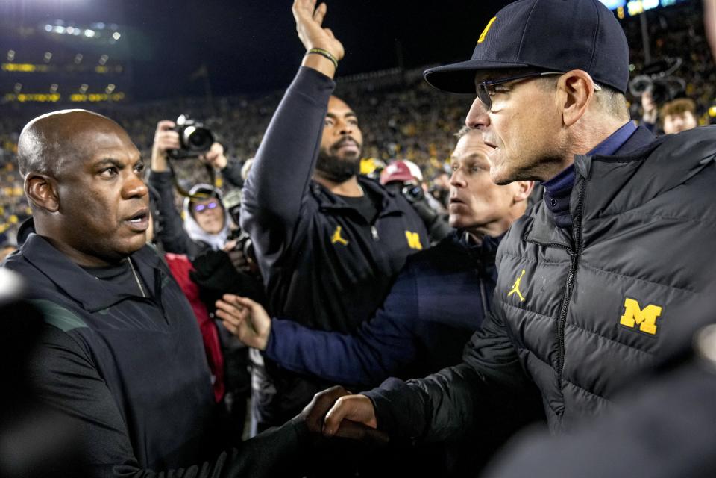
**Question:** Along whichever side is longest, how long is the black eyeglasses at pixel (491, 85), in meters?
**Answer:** 0.177 meters

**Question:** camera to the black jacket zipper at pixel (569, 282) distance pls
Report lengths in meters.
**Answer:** 0.889 meters

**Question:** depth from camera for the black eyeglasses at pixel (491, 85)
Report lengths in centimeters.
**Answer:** 96.9 centimeters

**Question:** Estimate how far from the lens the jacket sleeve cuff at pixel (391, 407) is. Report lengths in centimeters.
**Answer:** 106.0 centimeters

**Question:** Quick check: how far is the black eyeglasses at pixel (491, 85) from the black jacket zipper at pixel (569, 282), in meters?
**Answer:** 0.302 meters

